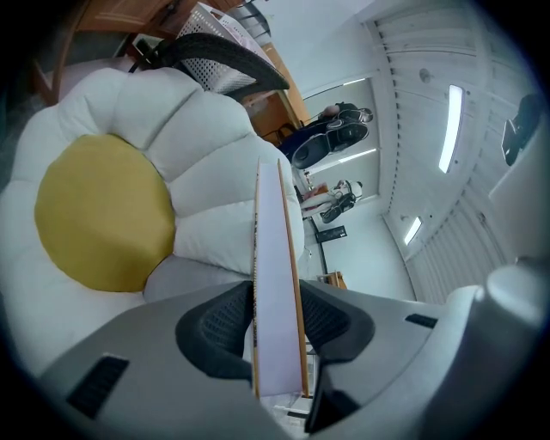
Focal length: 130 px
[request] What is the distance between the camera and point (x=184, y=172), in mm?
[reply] 358 millimetres.
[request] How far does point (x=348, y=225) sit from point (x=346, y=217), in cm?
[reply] 34.2 centimetres.
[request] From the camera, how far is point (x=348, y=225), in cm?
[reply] 496.7 centimetres.
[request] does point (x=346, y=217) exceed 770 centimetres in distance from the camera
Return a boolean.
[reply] False
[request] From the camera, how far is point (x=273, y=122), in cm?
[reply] 213.8 centimetres.
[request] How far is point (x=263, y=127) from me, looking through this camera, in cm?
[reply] 224.1 centimetres.
